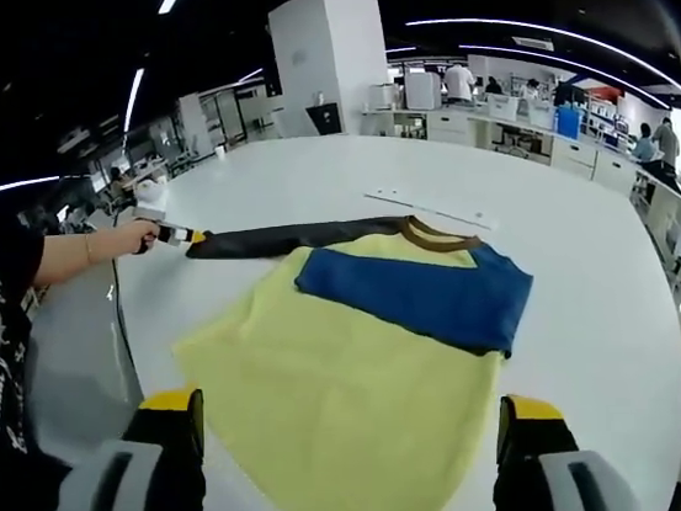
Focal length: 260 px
1. Say which is more distant from the camera: point (x=248, y=435) or point (x=198, y=133).
1. point (x=248, y=435)
2. point (x=198, y=133)
2. point (x=198, y=133)
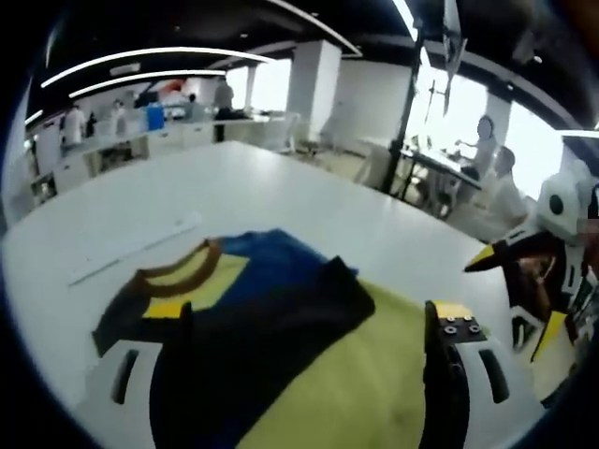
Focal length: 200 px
2. Say which is more distant from the camera: point (x=232, y=150) or point (x=222, y=62).
1. point (x=222, y=62)
2. point (x=232, y=150)
1. point (x=222, y=62)
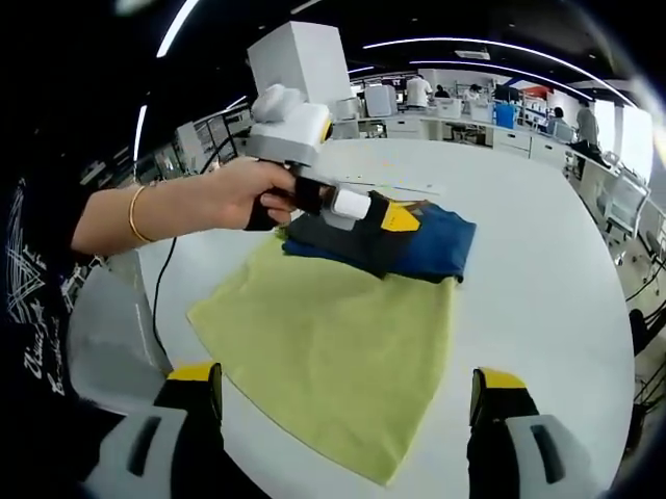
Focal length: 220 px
3. Say which is more distant from the camera: point (x=326, y=437) or point (x=250, y=297).
1. point (x=250, y=297)
2. point (x=326, y=437)
1. point (x=250, y=297)
